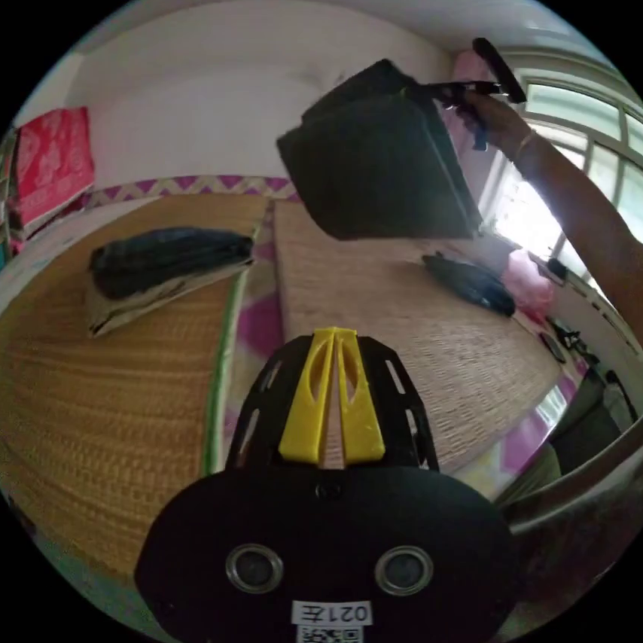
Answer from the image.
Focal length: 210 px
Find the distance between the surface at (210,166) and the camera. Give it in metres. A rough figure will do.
1.37
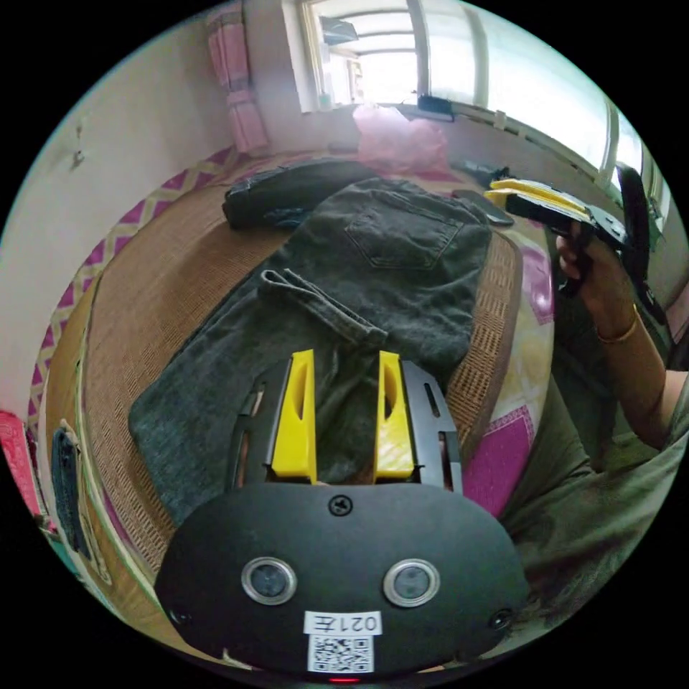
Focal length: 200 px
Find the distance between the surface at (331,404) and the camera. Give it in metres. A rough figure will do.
0.19
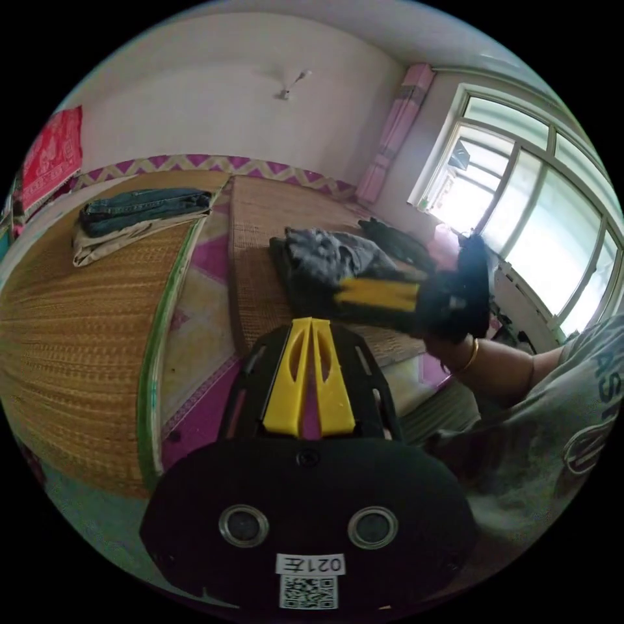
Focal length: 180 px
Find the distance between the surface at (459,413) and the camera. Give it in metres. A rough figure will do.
0.44
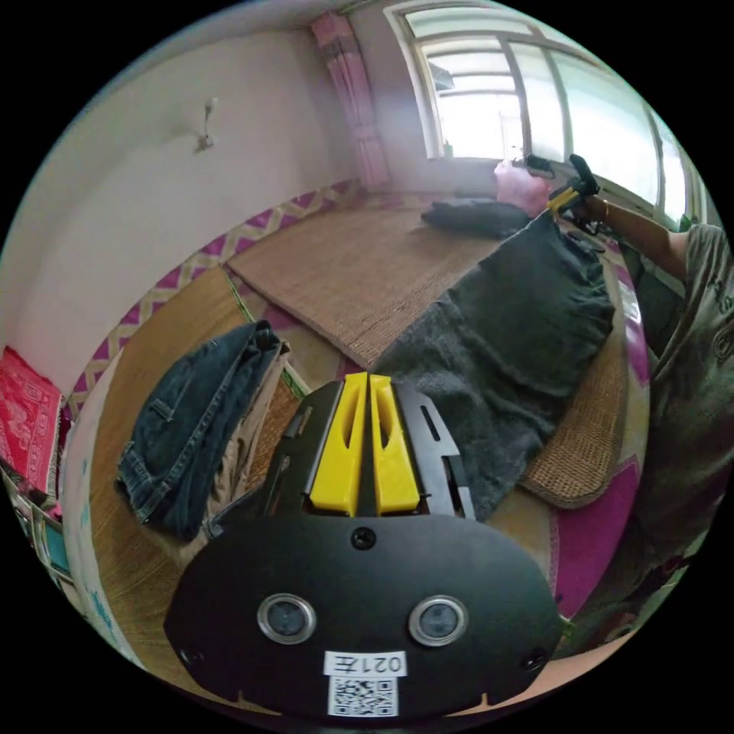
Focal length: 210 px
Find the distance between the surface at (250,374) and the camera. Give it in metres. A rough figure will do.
0.33
